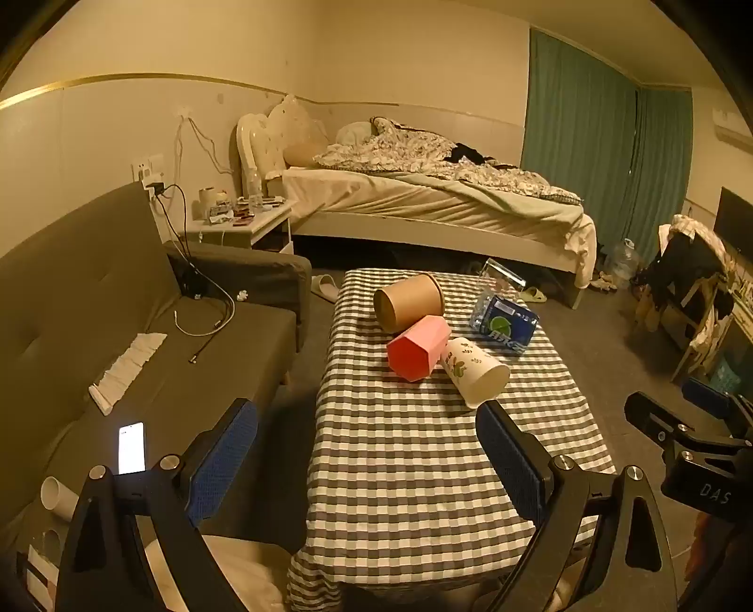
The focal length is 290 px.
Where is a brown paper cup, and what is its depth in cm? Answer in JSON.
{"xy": [401, 302], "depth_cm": 42.6}
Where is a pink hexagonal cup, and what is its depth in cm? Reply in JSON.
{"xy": [414, 351], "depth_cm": 36.3}
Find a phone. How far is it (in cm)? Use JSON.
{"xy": [129, 443], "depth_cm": 42.5}
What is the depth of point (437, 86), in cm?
202.5
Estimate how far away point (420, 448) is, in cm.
30.5
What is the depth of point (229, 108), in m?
1.09
